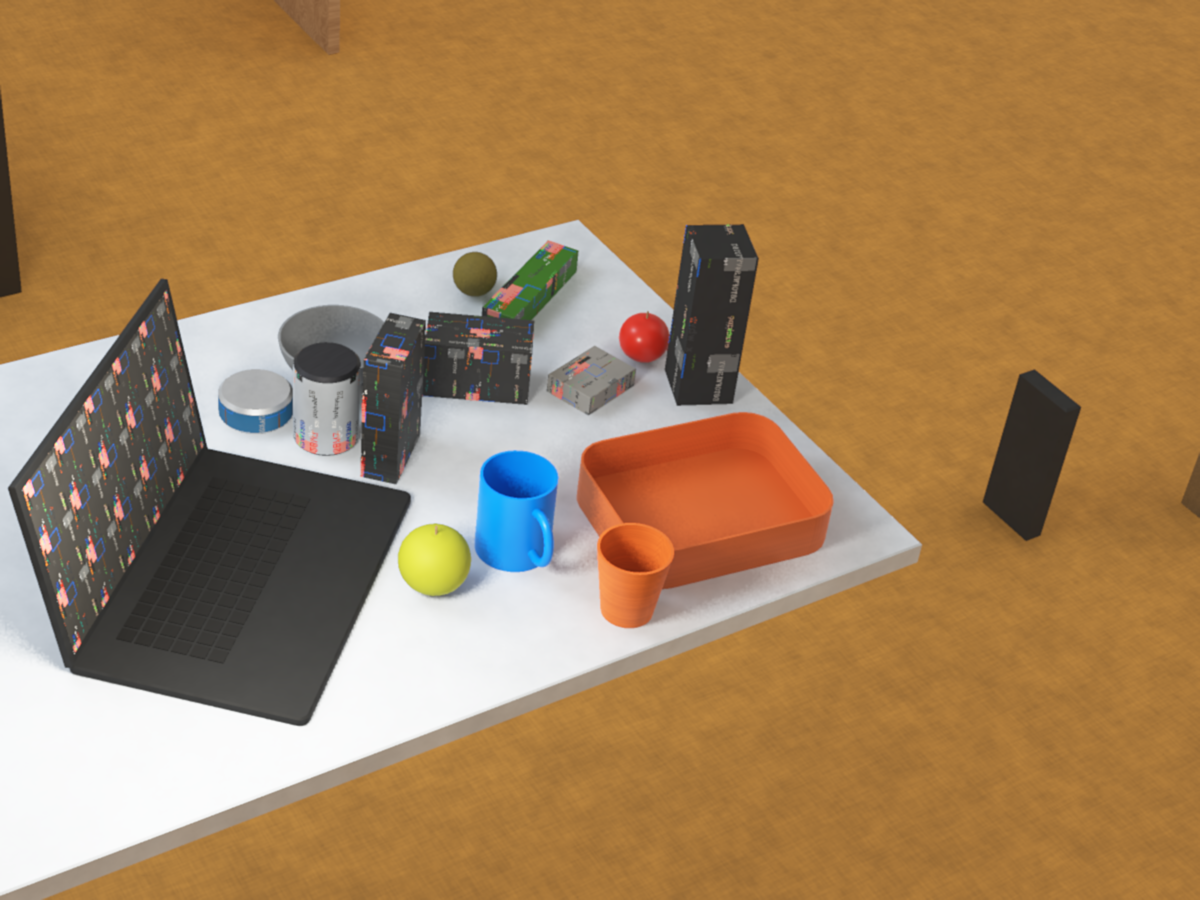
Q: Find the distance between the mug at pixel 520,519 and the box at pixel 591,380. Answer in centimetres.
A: The direct distance between the mug at pixel 520,519 and the box at pixel 591,380 works out to 33 cm.
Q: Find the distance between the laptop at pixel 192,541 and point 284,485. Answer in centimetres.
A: The direct distance between the laptop at pixel 192,541 and point 284,485 works out to 13 cm.
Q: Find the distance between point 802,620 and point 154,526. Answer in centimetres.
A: The direct distance between point 802,620 and point 154,526 works out to 158 cm.
